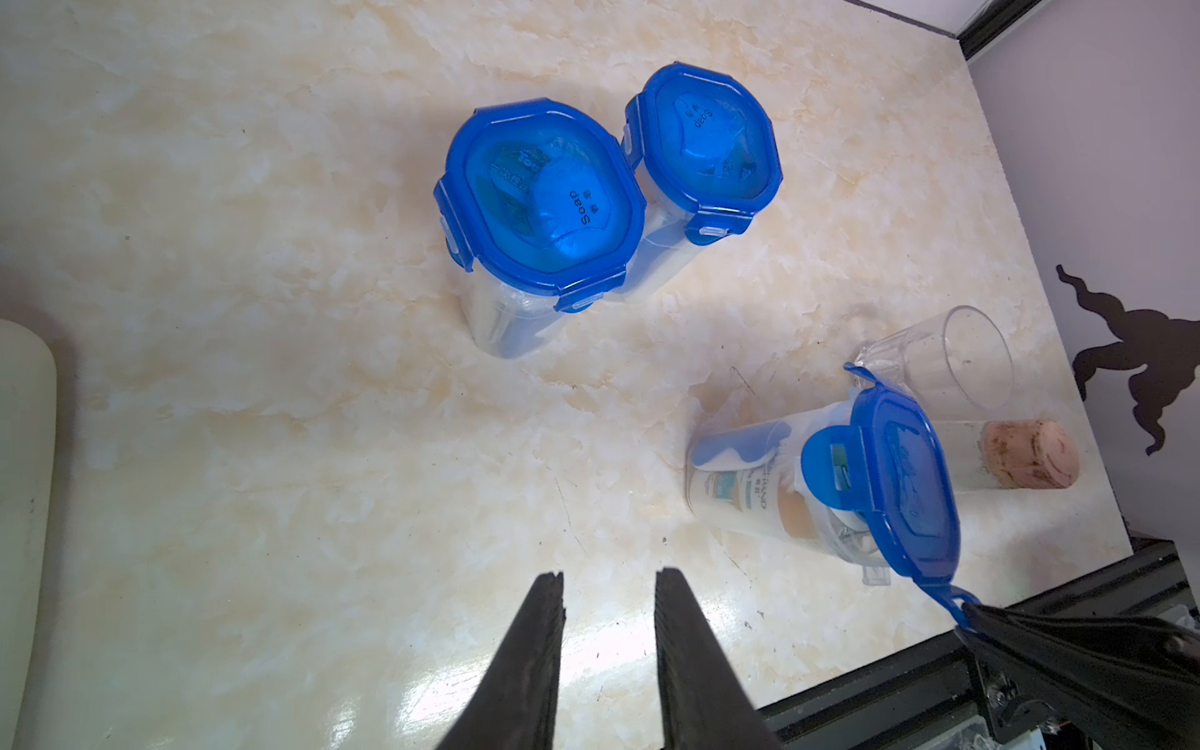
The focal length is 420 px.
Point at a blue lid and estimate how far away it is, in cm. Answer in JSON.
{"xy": [539, 199], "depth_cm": 17.2}
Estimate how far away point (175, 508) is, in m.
0.223
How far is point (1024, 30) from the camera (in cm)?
64.2
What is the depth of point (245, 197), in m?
0.264
